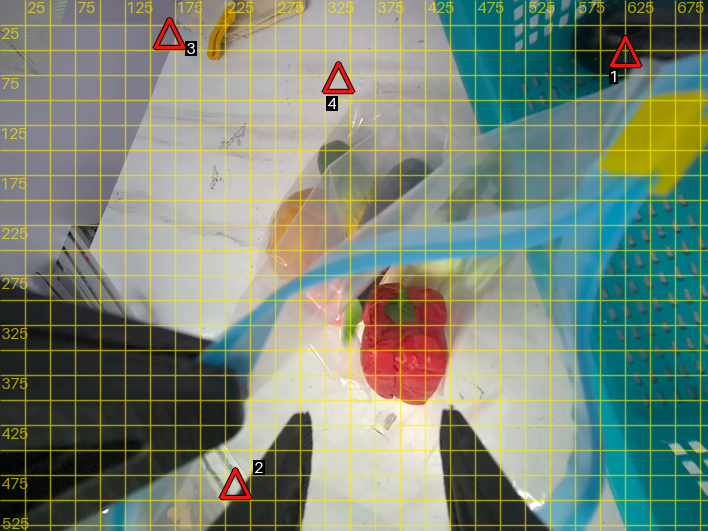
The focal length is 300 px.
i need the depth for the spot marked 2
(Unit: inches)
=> 15.2 in
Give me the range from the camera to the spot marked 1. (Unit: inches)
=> 7.4 in
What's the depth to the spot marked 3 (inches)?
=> 17.5 in
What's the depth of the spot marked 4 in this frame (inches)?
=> 12.3 in
